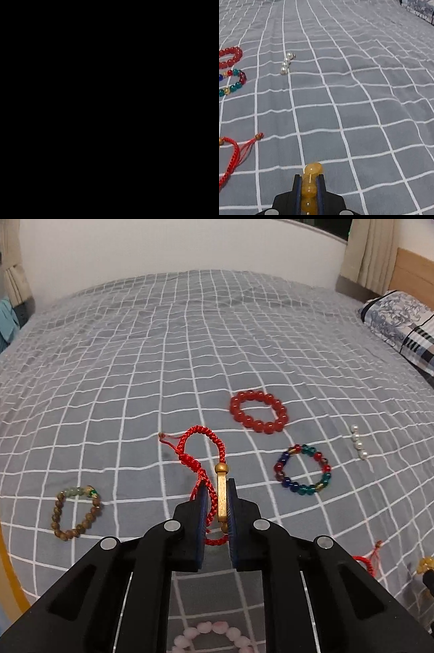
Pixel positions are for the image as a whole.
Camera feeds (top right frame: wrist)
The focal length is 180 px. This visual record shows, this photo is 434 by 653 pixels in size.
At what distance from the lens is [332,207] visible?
0.080 metres

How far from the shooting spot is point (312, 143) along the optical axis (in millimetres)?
178

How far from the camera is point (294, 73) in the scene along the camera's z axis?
0.256m

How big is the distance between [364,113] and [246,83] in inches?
6.74

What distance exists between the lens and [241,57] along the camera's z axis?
0.957ft

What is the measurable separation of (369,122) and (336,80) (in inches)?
3.30

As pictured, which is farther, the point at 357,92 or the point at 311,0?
the point at 311,0

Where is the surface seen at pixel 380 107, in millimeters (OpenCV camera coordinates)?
(70, -1, 220)

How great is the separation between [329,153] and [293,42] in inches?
9.68

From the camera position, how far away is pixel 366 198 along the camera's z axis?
0.463 feet

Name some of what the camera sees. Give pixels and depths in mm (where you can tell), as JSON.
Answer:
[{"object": "yellow amber-like bead bracelet", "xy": [309, 196]}, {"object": "bed", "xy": [334, 23], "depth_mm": 441}]

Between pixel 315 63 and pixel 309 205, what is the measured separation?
221 mm

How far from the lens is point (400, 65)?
0.288 meters

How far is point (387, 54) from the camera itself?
0.310 meters

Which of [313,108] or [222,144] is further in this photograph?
[313,108]

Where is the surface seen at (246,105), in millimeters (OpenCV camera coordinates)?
(-102, -5, 208)

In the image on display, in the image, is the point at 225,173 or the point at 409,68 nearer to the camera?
the point at 225,173

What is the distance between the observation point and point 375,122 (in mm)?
204
